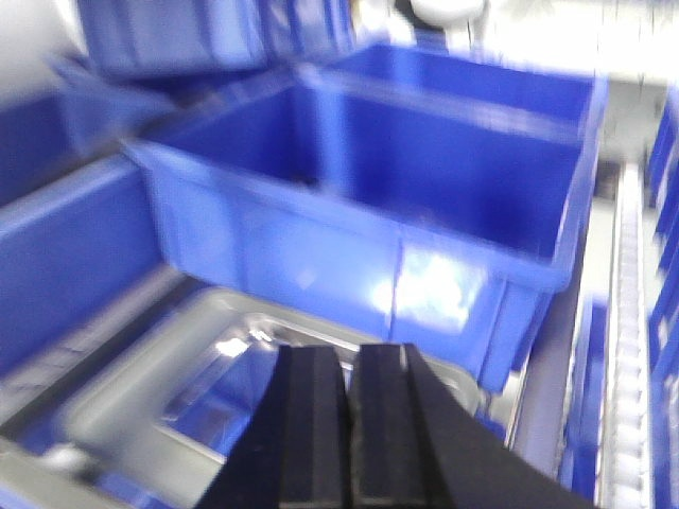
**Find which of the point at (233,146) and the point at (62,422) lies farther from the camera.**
The more distant is the point at (233,146).

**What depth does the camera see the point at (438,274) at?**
I'd say 475 mm.

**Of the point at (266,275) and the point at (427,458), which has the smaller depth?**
Should be the point at (427,458).

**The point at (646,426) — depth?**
Roughly 525 mm from the viewpoint.

